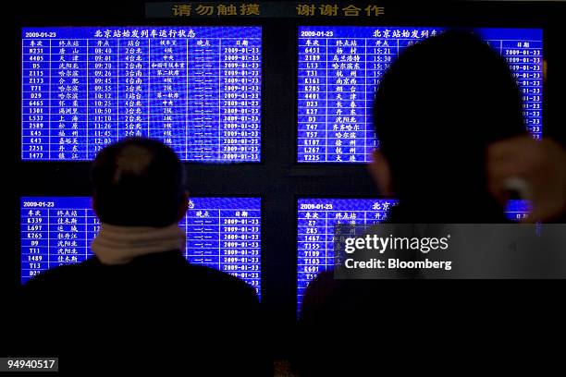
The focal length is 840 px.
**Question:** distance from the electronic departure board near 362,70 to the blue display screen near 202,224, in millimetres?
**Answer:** 764 millimetres

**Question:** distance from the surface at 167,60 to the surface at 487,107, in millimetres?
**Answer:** 1481 millimetres

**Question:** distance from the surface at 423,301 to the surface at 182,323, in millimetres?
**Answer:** 769 millimetres

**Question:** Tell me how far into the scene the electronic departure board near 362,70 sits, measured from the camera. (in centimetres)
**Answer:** 288.7 centimetres

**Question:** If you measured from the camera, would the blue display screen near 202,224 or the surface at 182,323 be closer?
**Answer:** The surface at 182,323

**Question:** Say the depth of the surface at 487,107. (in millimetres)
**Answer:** 1682 millimetres

